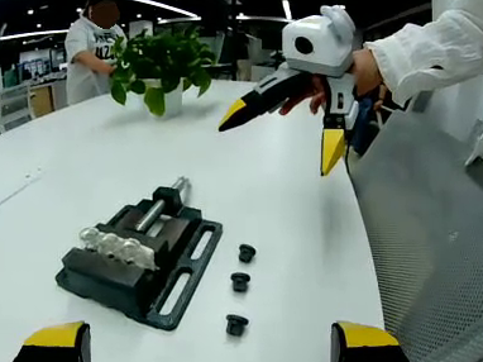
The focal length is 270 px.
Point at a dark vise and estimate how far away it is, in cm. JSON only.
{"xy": [139, 263], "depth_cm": 22.1}
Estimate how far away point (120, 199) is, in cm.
41.1
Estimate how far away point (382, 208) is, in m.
0.328
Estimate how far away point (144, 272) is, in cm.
21.5
